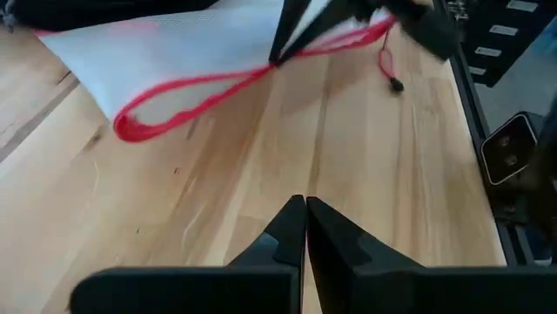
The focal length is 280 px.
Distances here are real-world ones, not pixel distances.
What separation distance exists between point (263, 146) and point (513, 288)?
8.10 inches

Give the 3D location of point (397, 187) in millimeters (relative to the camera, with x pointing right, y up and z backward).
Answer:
(91, -21, -220)

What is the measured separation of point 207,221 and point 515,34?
65.1 centimetres

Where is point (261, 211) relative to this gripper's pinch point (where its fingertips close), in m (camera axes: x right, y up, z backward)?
(-0.024, -0.017, -0.089)

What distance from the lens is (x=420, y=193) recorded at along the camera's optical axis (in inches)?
8.61

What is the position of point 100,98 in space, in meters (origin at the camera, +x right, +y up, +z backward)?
(-0.147, 0.050, -0.228)

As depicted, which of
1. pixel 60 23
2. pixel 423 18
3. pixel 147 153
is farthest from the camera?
pixel 60 23

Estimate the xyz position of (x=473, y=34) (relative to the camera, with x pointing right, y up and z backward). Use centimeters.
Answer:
(36.7, 23.8, -52.9)

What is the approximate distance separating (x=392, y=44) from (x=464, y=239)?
250 millimetres

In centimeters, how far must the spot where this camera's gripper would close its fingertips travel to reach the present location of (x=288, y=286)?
7.6

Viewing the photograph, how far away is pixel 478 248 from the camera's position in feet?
0.64

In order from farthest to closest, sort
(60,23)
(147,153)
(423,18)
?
(60,23), (147,153), (423,18)

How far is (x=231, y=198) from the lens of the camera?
0.20 m

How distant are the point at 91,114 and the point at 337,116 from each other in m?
0.22

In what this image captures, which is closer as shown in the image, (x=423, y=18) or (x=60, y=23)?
(x=423, y=18)

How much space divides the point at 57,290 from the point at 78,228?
0.124ft

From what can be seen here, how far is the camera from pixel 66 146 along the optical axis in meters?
0.22

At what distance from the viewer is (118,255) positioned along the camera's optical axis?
6.82 inches

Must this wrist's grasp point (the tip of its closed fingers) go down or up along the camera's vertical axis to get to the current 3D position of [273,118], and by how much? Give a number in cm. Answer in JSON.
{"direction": "up", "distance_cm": 5.7}

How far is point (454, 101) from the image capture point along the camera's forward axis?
0.950ft

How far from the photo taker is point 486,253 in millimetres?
193

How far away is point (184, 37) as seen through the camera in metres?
0.28

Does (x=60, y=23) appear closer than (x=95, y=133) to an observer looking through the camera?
No

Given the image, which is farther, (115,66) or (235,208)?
(115,66)

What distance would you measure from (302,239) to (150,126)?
0.20 metres

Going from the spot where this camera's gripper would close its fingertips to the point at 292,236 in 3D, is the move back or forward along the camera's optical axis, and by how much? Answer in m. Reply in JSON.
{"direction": "back", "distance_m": 0.039}

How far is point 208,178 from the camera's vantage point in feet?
0.69
